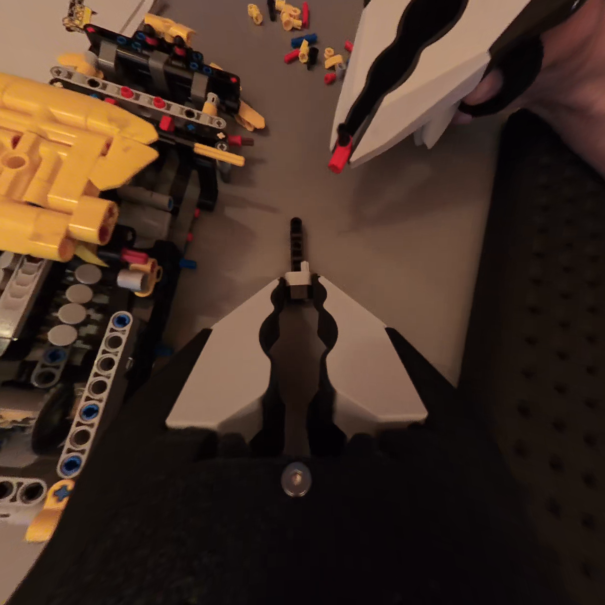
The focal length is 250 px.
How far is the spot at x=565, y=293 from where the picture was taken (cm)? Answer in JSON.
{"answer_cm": 17}
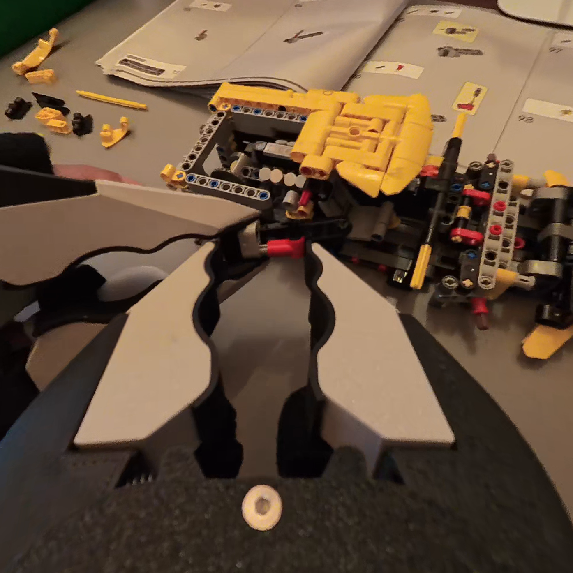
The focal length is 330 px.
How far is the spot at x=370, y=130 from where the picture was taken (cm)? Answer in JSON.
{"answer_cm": 17}
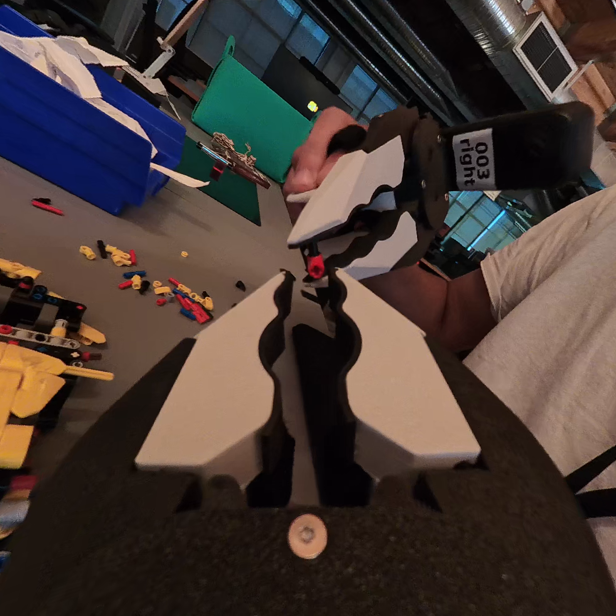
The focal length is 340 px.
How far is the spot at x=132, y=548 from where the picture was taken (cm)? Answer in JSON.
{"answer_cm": 5}
